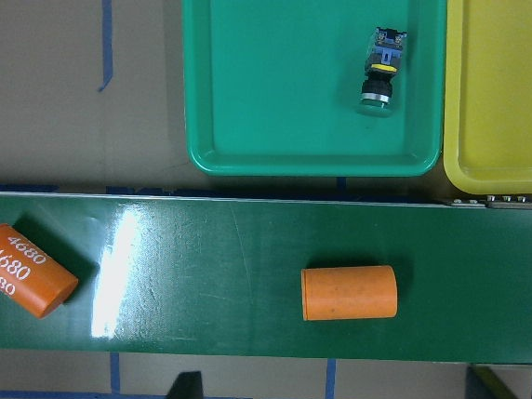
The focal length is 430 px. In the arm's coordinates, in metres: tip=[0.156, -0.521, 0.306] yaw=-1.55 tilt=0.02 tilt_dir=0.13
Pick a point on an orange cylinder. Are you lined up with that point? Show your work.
Orange cylinder: pixel (346, 292)
Where the gripper would land: (313, 261)
Error right in the image ≈ 0.028 m
Error up in the image ≈ -0.024 m
Image right, in the arm's axes = (cos(yaw), sin(yaw)) = (cos(-1.55), sin(-1.55)) = (0.021, -1.000)
Image up, in the arm's axes = (-sin(yaw), cos(yaw)) = (1.000, 0.021)
Move = error right × image right + error up × image up = 0.028 × (0.021, -1.000) + (-0.024) × (1.000, 0.021) = (-0.023, -0.029) m
Goal = tip + move = (0.156, -0.521) + (-0.023, -0.029) = (0.133, -0.550) m
Length of the move = √((-0.023)² + (-0.029)²) = 0.037 m
Lined up (within 0.02 m)? 0.037 ≥ 0.02, so no
